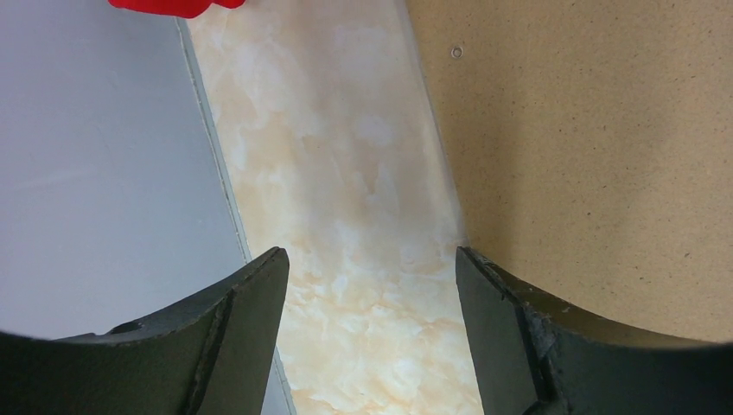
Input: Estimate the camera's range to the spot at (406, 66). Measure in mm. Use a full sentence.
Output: The range from the camera to the spot at (406, 66) is 136 mm.
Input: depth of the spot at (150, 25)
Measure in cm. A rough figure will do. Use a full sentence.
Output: Looking through the camera, the spot at (150, 25) is about 19 cm away.
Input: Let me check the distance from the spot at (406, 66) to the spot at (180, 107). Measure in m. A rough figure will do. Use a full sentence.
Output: The actual distance between the spot at (406, 66) and the spot at (180, 107) is close to 0.14 m.
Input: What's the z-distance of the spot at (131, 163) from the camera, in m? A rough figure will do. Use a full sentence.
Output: Looking through the camera, the spot at (131, 163) is about 0.19 m away.
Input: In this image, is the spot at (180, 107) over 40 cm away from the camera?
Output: No.
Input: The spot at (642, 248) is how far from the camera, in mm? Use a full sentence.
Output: The distance between the lens and the spot at (642, 248) is 121 mm.
